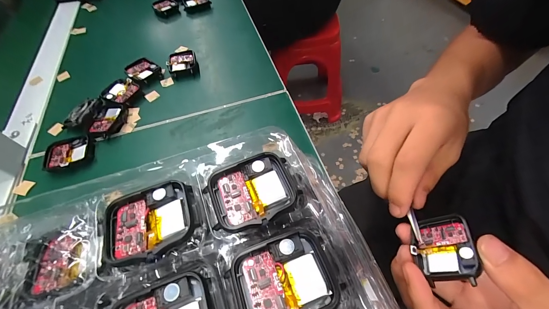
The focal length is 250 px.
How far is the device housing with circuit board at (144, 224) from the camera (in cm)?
12.9
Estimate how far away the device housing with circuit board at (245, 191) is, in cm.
13.4
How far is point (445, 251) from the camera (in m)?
0.167
